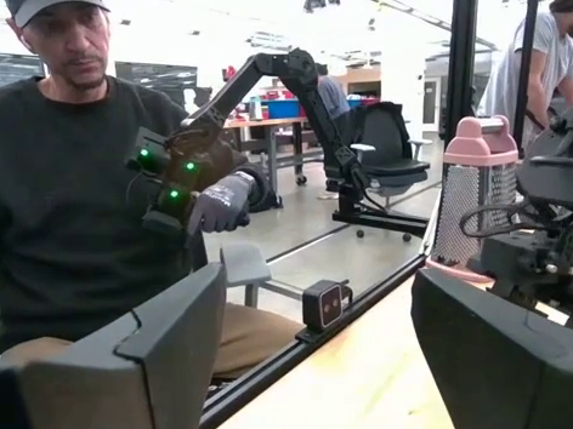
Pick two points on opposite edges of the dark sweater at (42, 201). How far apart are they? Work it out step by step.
Physical size ≈ 39.1 cm
Endpoints: (41, 94), (45, 336)
Apparent size = √((45 − 41)² + (336 − 94)²) = 242 px
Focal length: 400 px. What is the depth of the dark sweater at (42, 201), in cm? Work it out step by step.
Depth = focal length × physical size / apparent size = 400 × 39.1 / 242 = 64.6 cm
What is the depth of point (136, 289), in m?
0.687
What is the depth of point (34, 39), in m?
0.565
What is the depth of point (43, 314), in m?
0.637
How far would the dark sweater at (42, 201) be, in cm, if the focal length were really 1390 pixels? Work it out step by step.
Depth = focal length × physical size / apparent size = 1390 × 39.1 / 242 = 224.6 cm
